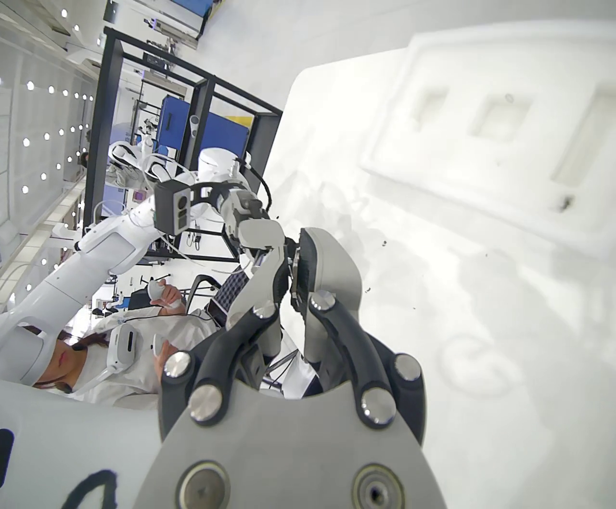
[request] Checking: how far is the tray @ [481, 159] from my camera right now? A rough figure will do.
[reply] About 24cm
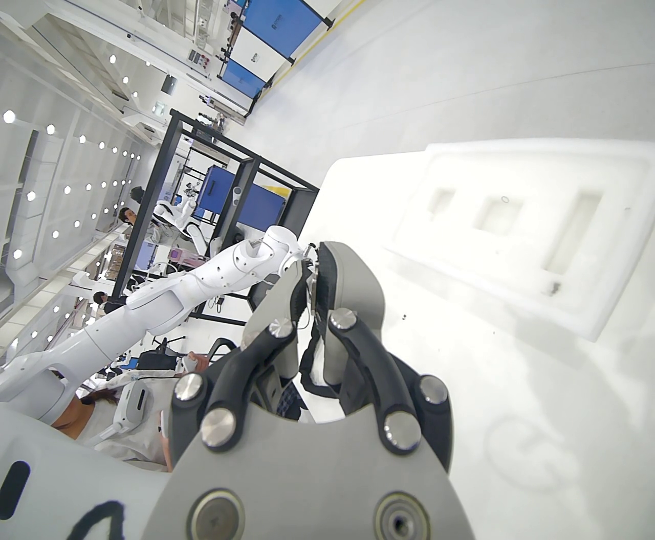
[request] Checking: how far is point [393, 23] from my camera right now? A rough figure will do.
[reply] About 178cm
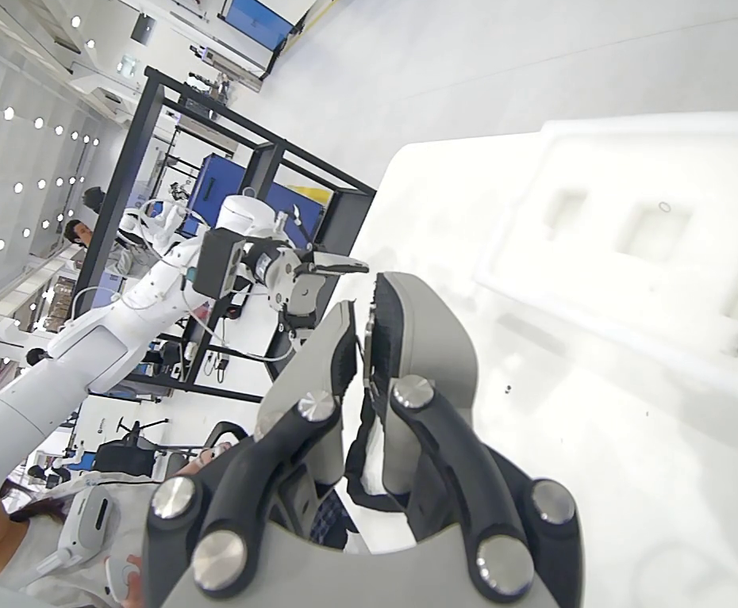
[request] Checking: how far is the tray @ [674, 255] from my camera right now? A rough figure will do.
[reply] About 29cm
